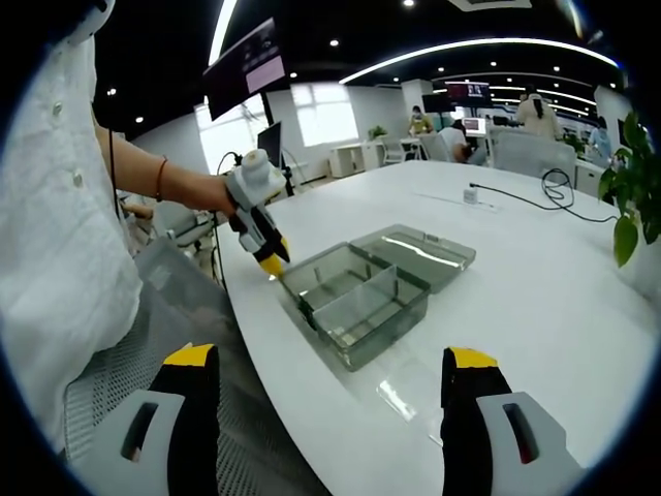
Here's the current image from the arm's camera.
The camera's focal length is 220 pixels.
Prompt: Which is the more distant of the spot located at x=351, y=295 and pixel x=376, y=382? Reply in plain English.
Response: The spot located at x=351, y=295 is further away.

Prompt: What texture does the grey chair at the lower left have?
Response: It has a fine mesh texture.

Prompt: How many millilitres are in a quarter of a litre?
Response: 250 millilitres

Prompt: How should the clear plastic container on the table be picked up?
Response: Grip it gently by a side wall and keep it level so the thin plastic doesn't bend or crack.

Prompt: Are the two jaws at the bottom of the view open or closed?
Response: The jaws are open, with a wide gap between them.

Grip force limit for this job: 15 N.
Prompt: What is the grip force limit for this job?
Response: 15 N

